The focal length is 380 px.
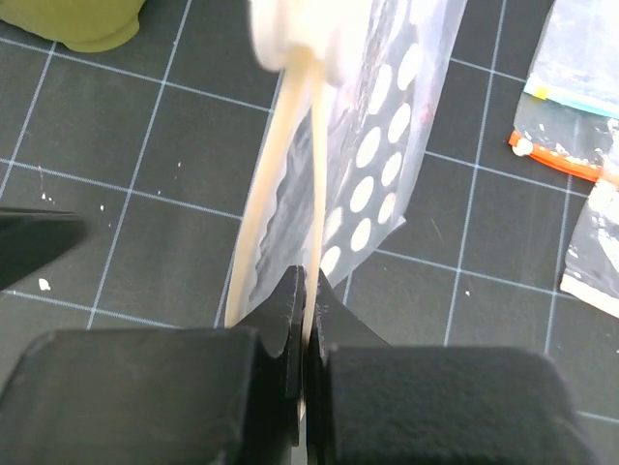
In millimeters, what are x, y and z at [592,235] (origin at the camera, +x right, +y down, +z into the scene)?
(289, 4, 384)

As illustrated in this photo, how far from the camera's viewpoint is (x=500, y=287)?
371 mm

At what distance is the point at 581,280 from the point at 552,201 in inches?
3.31

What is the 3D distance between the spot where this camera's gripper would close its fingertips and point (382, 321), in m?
0.225

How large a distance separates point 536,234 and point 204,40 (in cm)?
38.2

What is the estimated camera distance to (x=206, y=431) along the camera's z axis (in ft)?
0.097

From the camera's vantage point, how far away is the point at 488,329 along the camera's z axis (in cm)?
36.4

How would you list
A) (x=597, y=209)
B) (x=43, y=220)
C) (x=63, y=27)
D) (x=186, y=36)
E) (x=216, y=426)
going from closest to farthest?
1. (x=216, y=426)
2. (x=43, y=220)
3. (x=63, y=27)
4. (x=186, y=36)
5. (x=597, y=209)

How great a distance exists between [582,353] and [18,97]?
0.586 metres

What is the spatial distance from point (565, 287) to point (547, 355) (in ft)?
0.226

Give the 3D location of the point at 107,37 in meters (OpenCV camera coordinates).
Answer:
(-0.181, -0.173, 0.333)

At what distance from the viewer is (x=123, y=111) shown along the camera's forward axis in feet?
1.136

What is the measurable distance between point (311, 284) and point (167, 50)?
33.3 centimetres

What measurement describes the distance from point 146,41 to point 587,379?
0.540 m

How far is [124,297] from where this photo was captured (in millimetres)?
328

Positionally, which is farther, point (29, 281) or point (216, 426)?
point (29, 281)

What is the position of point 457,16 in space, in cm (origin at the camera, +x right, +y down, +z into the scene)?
(15.5, -22.6, 39.5)

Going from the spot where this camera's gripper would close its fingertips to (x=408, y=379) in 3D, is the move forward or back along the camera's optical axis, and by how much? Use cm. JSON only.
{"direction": "back", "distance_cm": 11.7}

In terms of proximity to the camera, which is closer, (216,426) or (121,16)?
(216,426)

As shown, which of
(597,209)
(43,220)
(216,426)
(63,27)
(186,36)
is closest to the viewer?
(216,426)

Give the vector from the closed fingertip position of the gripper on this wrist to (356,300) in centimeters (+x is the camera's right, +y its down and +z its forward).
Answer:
(4.5, 4.6, 20.3)

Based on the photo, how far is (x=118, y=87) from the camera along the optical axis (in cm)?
34.8

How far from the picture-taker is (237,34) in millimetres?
368

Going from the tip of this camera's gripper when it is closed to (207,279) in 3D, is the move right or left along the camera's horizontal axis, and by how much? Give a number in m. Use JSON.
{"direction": "left", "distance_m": 0.090}

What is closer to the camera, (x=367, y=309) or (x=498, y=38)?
(x=367, y=309)

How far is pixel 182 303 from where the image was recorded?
0.333 metres

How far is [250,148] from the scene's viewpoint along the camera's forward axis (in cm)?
35.7
